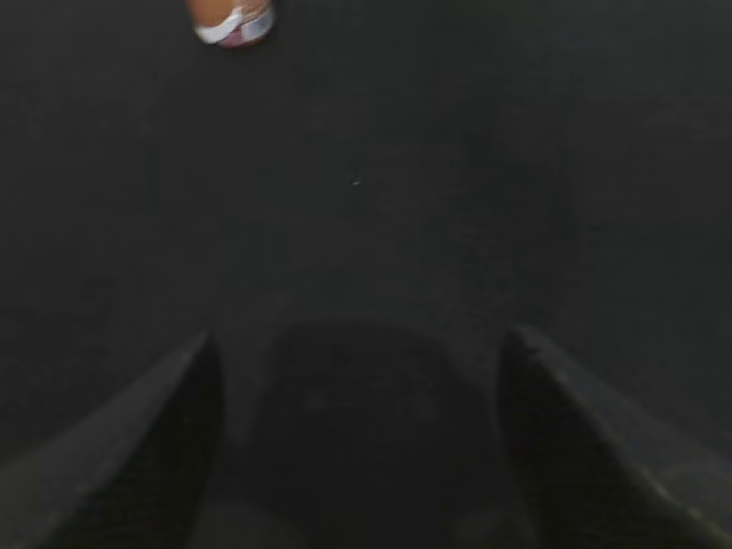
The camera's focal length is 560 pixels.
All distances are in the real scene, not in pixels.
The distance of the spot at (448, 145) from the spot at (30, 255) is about 23.4 cm.
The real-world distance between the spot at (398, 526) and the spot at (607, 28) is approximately 33.2 cm.
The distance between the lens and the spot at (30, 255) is 29.2 cm.
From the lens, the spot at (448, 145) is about 33.2 cm away.
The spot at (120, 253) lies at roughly 29.0 cm from the camera.
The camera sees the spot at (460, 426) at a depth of 25.8 cm.
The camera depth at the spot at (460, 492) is 24.5 cm.
